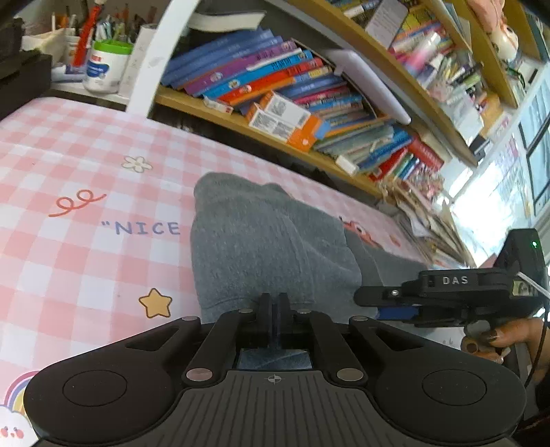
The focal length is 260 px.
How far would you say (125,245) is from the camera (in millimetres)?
186

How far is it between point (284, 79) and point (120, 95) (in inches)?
12.96

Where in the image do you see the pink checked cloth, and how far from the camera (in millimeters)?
[69,261], 145 millimeters

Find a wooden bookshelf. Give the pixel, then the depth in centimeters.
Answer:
[241,131], 44.6 centimeters

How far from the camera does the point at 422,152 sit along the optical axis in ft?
2.23

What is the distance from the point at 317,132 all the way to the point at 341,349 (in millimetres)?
496

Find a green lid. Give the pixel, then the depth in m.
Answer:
(113, 47), 0.292 m

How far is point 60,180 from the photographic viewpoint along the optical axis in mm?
184

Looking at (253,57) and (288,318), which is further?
(253,57)

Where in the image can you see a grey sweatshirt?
(261, 241)

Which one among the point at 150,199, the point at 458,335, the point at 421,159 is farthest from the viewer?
the point at 421,159

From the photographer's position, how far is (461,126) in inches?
19.99

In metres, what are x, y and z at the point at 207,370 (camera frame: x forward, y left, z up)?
(0.061, 0.018, -0.036)

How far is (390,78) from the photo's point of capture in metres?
0.51

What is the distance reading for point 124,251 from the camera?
18.2 cm

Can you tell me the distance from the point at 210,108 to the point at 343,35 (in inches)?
12.71

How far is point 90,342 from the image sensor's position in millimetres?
120

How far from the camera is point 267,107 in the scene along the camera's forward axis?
0.43m

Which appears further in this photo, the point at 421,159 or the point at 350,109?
the point at 421,159

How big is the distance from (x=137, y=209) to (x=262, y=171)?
0.25m

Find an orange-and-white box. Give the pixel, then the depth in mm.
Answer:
[286,118], 458 mm

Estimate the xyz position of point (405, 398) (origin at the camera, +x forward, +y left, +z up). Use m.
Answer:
(0.046, -0.031, -0.038)
